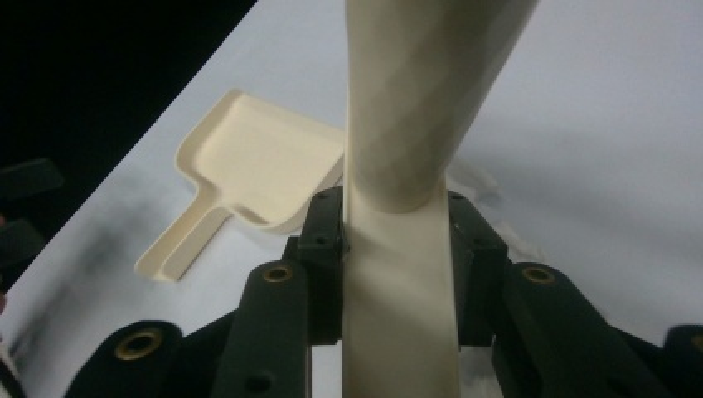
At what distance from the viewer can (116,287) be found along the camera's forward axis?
0.307 m

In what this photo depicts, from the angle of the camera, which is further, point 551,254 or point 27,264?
point 27,264

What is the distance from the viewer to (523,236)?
200mm

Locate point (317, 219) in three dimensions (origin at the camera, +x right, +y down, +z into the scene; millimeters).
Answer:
(-8, 5, 90)

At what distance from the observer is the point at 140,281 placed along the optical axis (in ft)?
0.988

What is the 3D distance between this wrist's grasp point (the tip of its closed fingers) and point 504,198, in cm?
13.1

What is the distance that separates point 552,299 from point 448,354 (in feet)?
0.082

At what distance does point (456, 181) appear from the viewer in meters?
0.231

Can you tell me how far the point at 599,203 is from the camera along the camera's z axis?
192 mm

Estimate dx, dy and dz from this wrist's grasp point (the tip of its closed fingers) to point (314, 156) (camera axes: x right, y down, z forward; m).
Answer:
(-0.038, -0.040, 0.175)

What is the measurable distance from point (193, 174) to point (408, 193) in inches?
11.28

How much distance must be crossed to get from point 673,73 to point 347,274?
0.246 meters

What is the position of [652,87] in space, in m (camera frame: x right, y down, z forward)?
(0.178, -0.066, 0.212)

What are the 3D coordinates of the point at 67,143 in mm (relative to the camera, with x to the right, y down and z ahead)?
(-344, -67, 433)

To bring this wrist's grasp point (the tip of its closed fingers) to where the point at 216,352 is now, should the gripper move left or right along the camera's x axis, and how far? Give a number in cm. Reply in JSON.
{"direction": "left", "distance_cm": 3.3}

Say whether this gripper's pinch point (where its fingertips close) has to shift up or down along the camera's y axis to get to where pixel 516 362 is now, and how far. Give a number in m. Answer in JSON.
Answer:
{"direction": "down", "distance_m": 0.023}

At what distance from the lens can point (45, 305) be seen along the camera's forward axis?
334 mm

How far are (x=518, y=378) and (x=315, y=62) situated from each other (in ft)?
1.111

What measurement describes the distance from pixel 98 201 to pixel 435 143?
0.431m

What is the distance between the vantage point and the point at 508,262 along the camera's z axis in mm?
76

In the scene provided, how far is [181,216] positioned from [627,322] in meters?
0.295

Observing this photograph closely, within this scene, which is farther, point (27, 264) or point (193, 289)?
point (27, 264)

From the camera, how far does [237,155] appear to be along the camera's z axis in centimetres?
32.6

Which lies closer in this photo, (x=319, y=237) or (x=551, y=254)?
(x=319, y=237)

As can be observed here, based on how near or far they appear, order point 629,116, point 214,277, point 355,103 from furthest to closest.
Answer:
point 214,277 → point 629,116 → point 355,103

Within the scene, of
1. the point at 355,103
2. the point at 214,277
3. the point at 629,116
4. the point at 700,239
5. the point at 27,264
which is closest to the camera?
the point at 355,103

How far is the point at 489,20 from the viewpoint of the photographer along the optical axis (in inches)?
1.63
